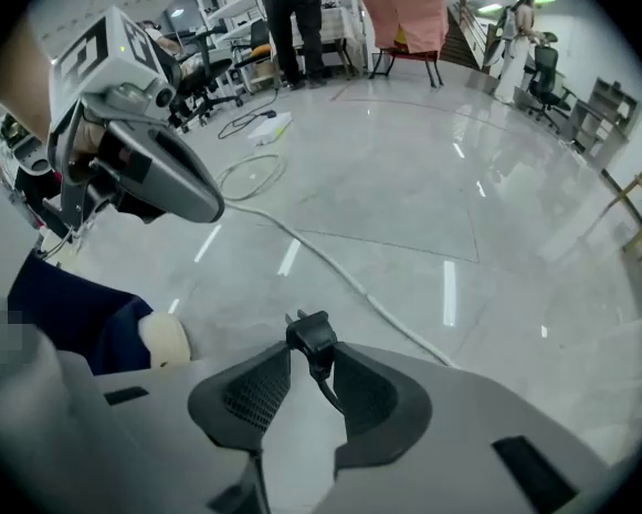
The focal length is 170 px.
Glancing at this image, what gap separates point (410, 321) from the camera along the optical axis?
0.16 meters

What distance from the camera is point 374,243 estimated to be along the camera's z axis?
211mm

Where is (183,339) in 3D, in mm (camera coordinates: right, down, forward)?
(-179, 109, 167)

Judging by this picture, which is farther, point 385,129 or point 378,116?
point 378,116

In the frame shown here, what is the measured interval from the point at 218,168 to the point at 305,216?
376 mm

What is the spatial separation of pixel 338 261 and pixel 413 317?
0.11 metres

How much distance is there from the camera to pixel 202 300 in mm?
207

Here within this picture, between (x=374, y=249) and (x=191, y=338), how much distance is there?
276 millimetres

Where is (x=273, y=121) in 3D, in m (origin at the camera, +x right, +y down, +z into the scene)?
(-0.159, -0.465, 0.464)

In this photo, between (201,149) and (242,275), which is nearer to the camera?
(242,275)

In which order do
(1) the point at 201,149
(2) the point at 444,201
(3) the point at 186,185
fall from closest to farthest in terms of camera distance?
(3) the point at 186,185
(2) the point at 444,201
(1) the point at 201,149

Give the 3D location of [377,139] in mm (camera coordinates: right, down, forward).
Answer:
(139, -286, 349)

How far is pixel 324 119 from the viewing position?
1.531 feet

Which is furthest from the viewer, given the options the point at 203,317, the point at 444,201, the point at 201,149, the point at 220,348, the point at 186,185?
the point at 201,149

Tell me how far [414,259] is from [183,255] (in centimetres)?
37.6

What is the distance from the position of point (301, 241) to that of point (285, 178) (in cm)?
16.6

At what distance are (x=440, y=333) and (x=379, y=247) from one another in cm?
12.3

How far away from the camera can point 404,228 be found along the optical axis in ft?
0.71

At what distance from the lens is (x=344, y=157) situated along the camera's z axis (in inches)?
12.67

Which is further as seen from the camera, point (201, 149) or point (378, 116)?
point (201, 149)

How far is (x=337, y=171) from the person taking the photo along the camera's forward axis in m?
0.30

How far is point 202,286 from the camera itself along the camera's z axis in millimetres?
218

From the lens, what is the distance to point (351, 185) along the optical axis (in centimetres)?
27.3
